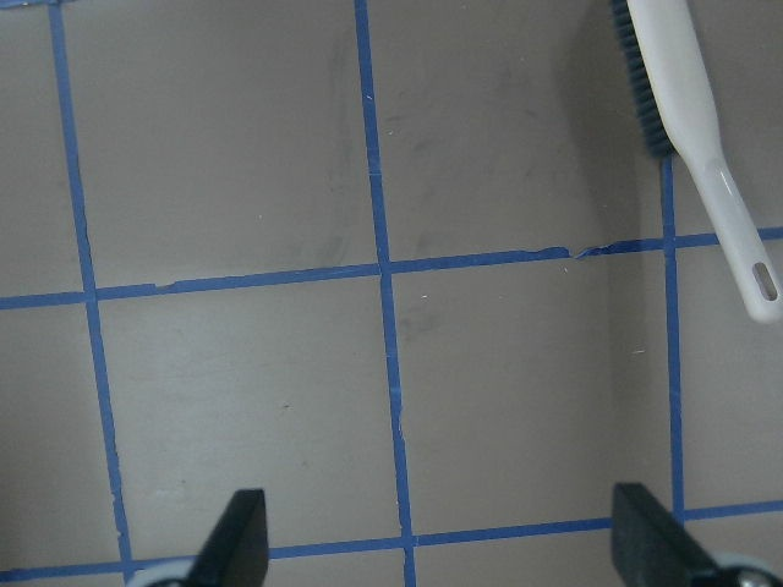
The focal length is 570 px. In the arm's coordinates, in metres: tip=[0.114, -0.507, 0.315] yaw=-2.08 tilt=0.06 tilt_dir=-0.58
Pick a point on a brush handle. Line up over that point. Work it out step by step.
Brush handle: pixel (756, 280)
Going straight down, the gripper lands at: (408, 348)
Error right in the image ~ 0.241 m
Error up in the image ~ 0.056 m
Image right, in the arm's axes = (cos(yaw), sin(yaw)) = (cos(-2.08), sin(-2.08)) = (-0.487, -0.873)
Image up, in the arm's axes = (-sin(yaw), cos(yaw)) = (0.873, -0.487)
Move = error right * image right + error up * image up = 0.241 * (-0.487, -0.873) + 0.056 * (0.873, -0.487) = (-0.068, -0.238) m
Goal = tip + move = (0.114, -0.507) + (-0.068, -0.238) = (0.046, -0.745) m
Distance to move = sqrt((-0.068)**2 + (-0.238)**2) = 0.248 m
Already lined up (within 0.02 m)? 0.248 >= 0.02, so no
